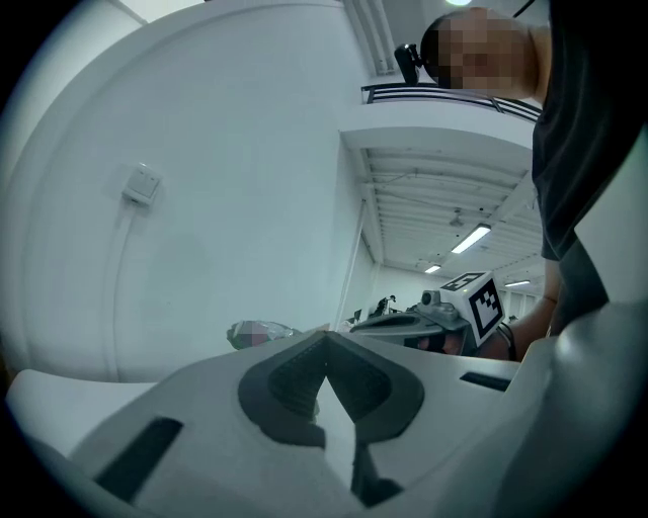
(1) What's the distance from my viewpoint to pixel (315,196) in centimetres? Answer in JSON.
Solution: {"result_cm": 99.4}
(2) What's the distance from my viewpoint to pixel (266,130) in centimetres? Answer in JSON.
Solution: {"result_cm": 53.9}
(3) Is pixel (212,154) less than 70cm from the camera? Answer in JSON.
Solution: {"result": true}
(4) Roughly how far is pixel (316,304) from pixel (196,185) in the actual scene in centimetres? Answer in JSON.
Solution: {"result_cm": 117.2}
